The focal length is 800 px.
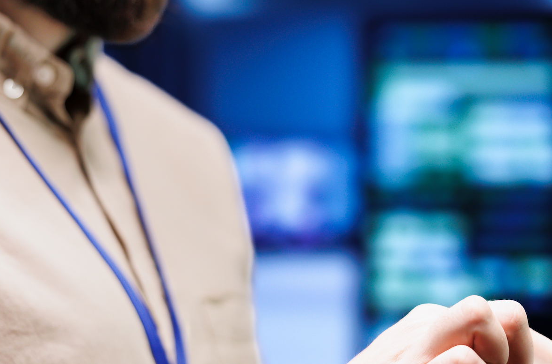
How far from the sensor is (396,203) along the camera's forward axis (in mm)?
2314

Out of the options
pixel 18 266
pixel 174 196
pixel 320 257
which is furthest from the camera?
pixel 320 257

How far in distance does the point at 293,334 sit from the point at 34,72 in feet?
6.98

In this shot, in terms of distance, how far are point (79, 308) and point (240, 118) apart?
247cm

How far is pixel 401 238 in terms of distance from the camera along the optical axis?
7.57 feet

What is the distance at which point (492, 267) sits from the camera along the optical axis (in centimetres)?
227

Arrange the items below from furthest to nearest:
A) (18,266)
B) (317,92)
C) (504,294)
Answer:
(317,92)
(504,294)
(18,266)

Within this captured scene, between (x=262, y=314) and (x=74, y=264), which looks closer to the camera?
(x=74, y=264)

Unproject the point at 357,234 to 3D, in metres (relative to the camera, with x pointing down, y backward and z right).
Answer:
(0.18, -2.76, 0.28)

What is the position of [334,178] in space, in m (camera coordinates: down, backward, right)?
(-0.01, -2.83, 0.21)

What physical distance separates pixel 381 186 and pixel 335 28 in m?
1.15

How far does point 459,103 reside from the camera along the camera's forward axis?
2.30m

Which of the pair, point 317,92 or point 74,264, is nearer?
point 74,264

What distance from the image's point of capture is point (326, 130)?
10.5ft

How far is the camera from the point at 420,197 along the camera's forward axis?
2.31 metres

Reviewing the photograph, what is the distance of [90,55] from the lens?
94 centimetres

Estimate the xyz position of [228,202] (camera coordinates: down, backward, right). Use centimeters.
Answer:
(3, -114, -7)

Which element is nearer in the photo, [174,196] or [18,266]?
[18,266]

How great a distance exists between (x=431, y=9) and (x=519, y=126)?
0.89m

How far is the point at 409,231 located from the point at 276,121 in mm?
1062

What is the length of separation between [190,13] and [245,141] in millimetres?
641

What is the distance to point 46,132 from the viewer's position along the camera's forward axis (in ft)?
2.84

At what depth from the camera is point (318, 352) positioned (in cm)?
284
